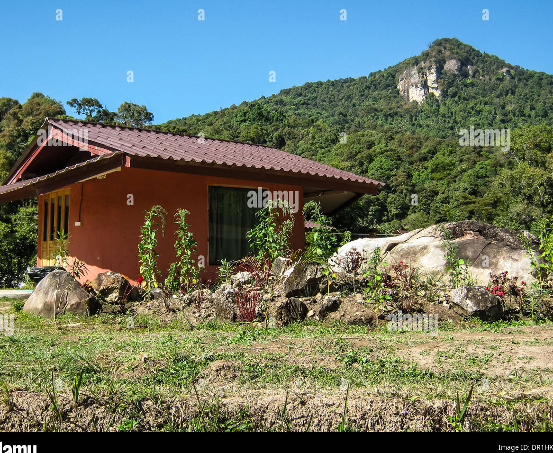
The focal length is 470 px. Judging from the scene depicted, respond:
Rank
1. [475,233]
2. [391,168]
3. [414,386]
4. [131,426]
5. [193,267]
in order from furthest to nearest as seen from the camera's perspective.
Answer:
[391,168] > [475,233] > [193,267] > [414,386] > [131,426]

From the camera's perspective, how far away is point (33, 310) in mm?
7261

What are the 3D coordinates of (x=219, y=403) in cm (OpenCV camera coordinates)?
(-38, 118, 314)

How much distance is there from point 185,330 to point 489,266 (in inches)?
218

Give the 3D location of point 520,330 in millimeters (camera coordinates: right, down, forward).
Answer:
(3102, 1322, 6047)

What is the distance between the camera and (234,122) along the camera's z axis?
41.9m

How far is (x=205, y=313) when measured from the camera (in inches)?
261

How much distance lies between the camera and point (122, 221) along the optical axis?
29.0ft

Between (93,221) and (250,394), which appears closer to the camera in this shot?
(250,394)

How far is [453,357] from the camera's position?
14.3 ft

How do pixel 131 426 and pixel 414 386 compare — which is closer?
pixel 131 426

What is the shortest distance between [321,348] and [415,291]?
120 inches

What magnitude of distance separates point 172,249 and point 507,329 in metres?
5.72

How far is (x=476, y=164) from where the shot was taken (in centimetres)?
5321

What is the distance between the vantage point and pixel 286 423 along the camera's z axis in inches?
119

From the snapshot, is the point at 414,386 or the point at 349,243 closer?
the point at 414,386

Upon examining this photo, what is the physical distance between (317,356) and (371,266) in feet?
10.8

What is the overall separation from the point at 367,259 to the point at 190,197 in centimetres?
361

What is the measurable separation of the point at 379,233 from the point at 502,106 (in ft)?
233

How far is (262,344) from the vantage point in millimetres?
4869

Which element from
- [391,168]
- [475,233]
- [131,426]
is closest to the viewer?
[131,426]

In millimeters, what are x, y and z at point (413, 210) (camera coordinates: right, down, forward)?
(13411, -1600, 46247)

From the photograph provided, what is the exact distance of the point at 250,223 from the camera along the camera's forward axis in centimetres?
1006
